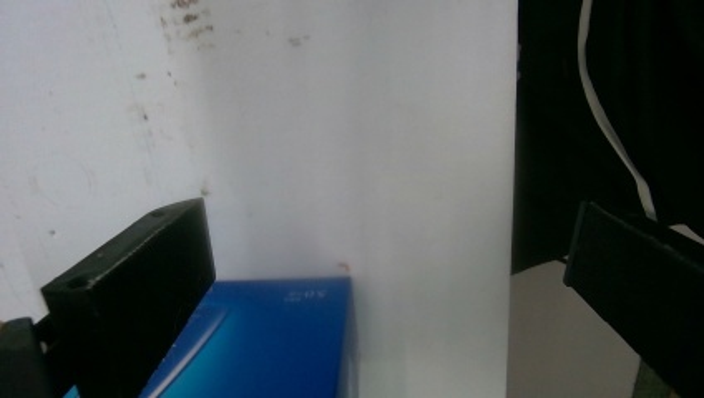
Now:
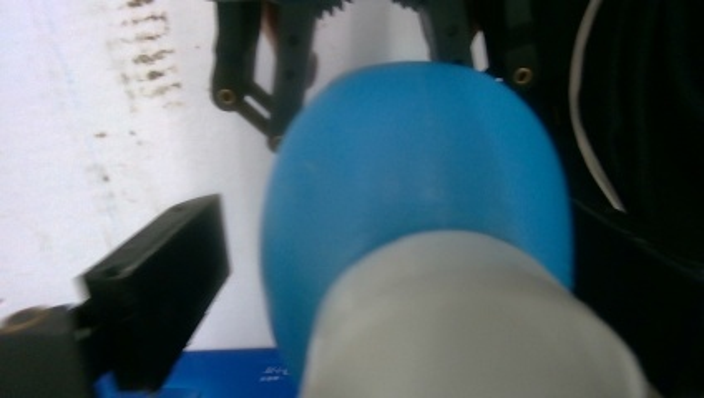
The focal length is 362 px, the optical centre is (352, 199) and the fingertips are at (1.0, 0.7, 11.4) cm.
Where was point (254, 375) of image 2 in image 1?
[279, 296]
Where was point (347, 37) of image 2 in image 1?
out of view
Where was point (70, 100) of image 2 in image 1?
[114, 43]
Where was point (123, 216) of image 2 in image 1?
[161, 153]
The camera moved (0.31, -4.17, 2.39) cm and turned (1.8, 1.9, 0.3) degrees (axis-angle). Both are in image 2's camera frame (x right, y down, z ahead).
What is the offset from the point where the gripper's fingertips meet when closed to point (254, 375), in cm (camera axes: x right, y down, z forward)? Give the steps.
Same point in image 1: (279, 296)
Lens distortion: small
Corrected for the turn = (279, 296) rotated by (-1.8, -1.9, -0.3) degrees = (266, 309)
Shift in y = 309 - 375 = -66 px
Pixels from centre = 309 - 199 = 110 px
Depth = (focal length * move down - pixels from centre * move ahead) / shift = (362 * (-4.17) - 110 * 2.39) / (-66) = (-1509.54 - 262.9) / (-66) = -1772.44 / (-66) = 26.9 cm
Right of the camera ≈ -7.3 cm
Down from the camera ≈ 13.2 cm
From the fingertips = (right, down, depth) - fingertips = (-7.3, 13.2, 26.9) - (1.0, 0.7, 11.4) = (-8.3, 12.5, 15.5) cm
Would closing now pinch that exact spot? no
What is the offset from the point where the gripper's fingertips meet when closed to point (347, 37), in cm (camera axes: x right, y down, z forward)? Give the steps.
Same point in image 1: out of view, so can't triangulate
Depth by eye ≈ 23.5 cm
Right of the camera = (x - centre x) * depth / focal length = (347 - 352) * 23.5 / 362 = -0.3 cm
Down from the camera = (y - centre y) * depth / focal length = (37 - 199) * 23.5 / 362 = -10.5 cm
From the fingertips = (right, down, depth) - fingertips = (-0.3, -10.5, 23.5) - (1.0, 0.7, 11.4) = (-1.3, -11.2, 12.1) cm
Would closing now pinch that exact spot? no
